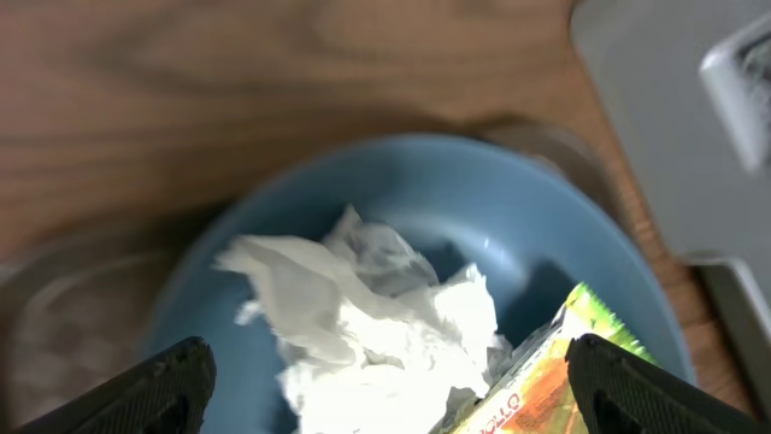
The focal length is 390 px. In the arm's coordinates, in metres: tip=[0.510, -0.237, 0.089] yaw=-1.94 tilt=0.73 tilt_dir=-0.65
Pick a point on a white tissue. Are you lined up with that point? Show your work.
White tissue: pixel (383, 342)
Going straight down, the gripper lands at: (355, 343)
Gap right in the image ≈ 0.011 m
Gap up in the image ≈ 0.000 m
Image right, in the arm's axes = (cos(yaw), sin(yaw)) = (cos(-1.94), sin(-1.94)) = (-0.361, -0.933)
Image up, in the arm's axes = (-sin(yaw), cos(yaw)) = (0.933, -0.361)
Move = gap right * image right + gap up * image up = 0.011 * (-0.361, -0.933) + 0.000 * (0.933, -0.361) = (-0.004, -0.010) m
Goal = tip + move = (0.510, -0.237) + (-0.004, -0.010) = (0.506, -0.247) m
Distance to move = sqrt((-0.004)^2 + (-0.010)^2) = 0.011 m
Lined up (within 0.02 m)? 0.011 < 0.02, so yes
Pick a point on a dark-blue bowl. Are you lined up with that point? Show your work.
Dark-blue bowl: pixel (477, 206)
Going straight down, the gripper lands at: (355, 343)
Gap right in the image ≈ 0.055 m
Gap up in the image ≈ 0.057 m
Image right, in the arm's axes = (cos(yaw), sin(yaw)) = (cos(-1.94), sin(-1.94)) = (-0.361, -0.933)
Image up, in the arm's axes = (-sin(yaw), cos(yaw)) = (0.933, -0.361)
Move = gap right * image right + gap up * image up = 0.055 * (-0.361, -0.933) + 0.057 * (0.933, -0.361) = (0.033, -0.072) m
Goal = tip + move = (0.510, -0.237) + (0.033, -0.072) = (0.543, -0.309) m
Distance to move = sqrt(0.033^2 + (-0.072)^2) = 0.079 m
Lined up (within 0.02 m)? 0.079 >= 0.02, so no
